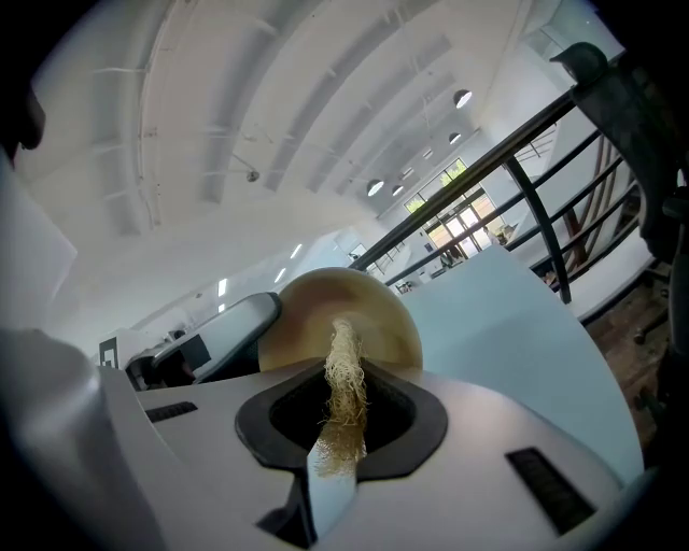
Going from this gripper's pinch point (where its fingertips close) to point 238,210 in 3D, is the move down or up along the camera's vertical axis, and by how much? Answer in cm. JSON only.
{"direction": "up", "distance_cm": 135.1}

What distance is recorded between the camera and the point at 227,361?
0.291 feet

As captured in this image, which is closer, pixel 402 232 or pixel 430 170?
pixel 402 232

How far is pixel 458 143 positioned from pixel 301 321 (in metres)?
7.206

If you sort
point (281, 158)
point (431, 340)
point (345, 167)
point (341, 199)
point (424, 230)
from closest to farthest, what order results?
point (431, 340)
point (281, 158)
point (345, 167)
point (341, 199)
point (424, 230)

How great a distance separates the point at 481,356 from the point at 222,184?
11.193 feet

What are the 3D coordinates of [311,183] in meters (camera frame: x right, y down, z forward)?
(-0.939, -2.580, 4.068)

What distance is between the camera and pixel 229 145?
5.466ft

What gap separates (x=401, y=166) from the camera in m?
4.962

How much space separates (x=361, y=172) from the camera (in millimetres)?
4761

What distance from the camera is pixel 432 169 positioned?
16.154 feet

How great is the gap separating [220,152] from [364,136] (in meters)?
3.401

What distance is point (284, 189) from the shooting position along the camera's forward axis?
362.4 centimetres

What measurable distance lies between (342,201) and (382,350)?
584.9cm

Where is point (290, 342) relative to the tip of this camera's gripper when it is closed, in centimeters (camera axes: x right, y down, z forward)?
(-4.3, 0.6, 3.1)

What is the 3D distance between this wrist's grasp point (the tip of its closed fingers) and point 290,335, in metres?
0.053

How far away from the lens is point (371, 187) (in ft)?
11.652

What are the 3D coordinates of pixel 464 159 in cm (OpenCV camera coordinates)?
(424.7, -422.4, 432.2)

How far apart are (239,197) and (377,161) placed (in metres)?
4.322

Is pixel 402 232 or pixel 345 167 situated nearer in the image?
pixel 402 232

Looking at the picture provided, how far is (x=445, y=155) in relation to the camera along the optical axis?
4438mm

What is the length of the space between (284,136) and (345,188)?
2951 millimetres

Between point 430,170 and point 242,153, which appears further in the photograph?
point 430,170

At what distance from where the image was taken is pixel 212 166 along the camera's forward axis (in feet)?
5.910

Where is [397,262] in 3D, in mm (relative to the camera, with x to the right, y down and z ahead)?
(1821, -542, 5574)

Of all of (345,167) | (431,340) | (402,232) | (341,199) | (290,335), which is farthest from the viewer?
(341,199)

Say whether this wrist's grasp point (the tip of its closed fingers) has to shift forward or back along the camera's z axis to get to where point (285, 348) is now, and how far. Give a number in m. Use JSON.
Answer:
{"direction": "forward", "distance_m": 0.029}
